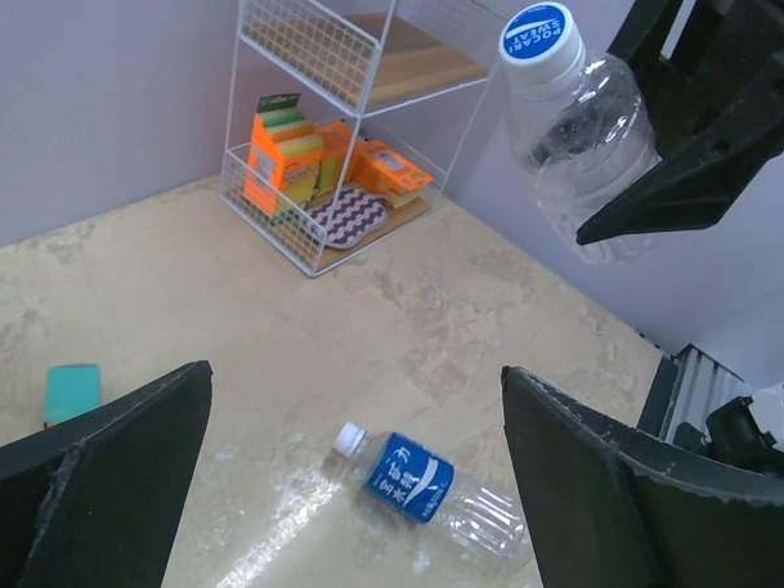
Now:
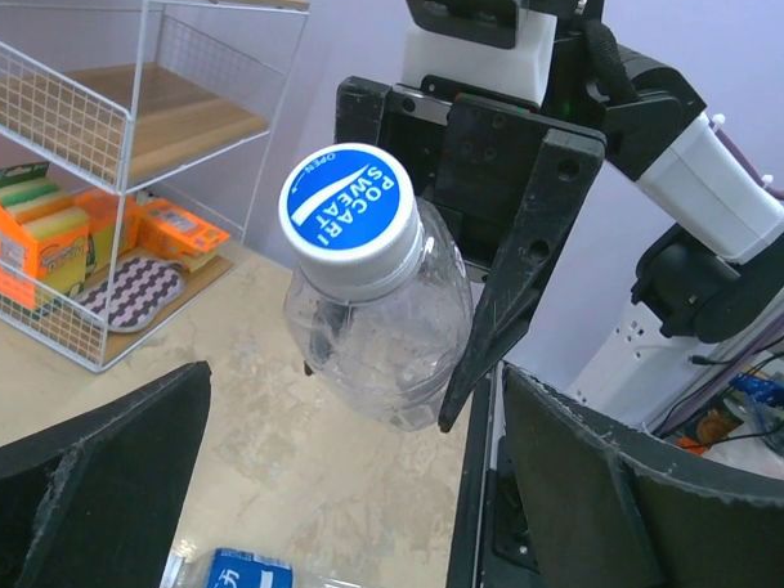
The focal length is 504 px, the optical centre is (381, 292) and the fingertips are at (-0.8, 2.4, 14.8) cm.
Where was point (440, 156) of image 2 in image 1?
[708, 46]
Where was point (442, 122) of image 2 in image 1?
[723, 15]
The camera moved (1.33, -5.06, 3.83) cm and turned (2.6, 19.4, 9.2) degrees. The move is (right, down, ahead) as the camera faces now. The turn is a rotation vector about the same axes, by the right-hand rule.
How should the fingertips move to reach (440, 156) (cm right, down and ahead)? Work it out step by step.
Same point in image 1: (708, 46)
Lens distortion: small
Without the rotation = (708, 46) rotated by (-2.6, -19.4, -9.2) degrees = (466, 73)
Parallax in y = 73 - 156 = -83 px
Pixels from centre = 73 - 292 = -219 px
Depth = (focal length · move down - pixels from centre · move ahead) / parallax = (504 · (-5.06) - (-219) · 3.83) / (-83) = (-2550.24 - (-838.77)) / (-83) = -1711.47 / (-83) = 20.6 cm
Right of the camera = (x - centre x) · depth / focal length = (440 - 381) · 20.6 / 504 = 2.4 cm
Down from the camera = (y - centre y) · depth / focal length = (156 - 292) · 20.6 / 504 = -5.6 cm
From the fingertips = (right, down, depth) - fingertips = (2.4, -5.6, 20.6) - (-0.8, 2.4, 14.8) = (3.2, -8.0, 5.8) cm
Would closing now pinch that exact spot? no
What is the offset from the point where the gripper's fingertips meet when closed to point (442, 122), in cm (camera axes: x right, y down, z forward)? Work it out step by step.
Same point in image 1: (723, 15)
Lens distortion: small
Without the rotation = (723, 15) rotated by (-2.6, -19.4, -9.2) degrees = (473, 47)
Parallax in y = 47 - 122 = -75 px
Pixels from centre = 47 - 292 = -245 px
Depth = (focal length · move down - pixels from centre · move ahead) / parallax = (504 · (-5.06) - (-245) · 3.83) / (-75) = (-2550.24 - (-938.35)) / (-75) = -1611.89 / (-75) = 21.5 cm
Right of the camera = (x - centre x) · depth / focal length = (442 - 381) · 21.5 / 504 = 2.6 cm
Down from the camera = (y - centre y) · depth / focal length = (122 - 292) · 21.5 / 504 = -7.3 cm
From the fingertips = (right, down, depth) - fingertips = (2.6, -7.3, 21.5) - (-0.8, 2.4, 14.8) = (3.4, -9.7, 6.7) cm
Would closing now pinch that exact spot? no
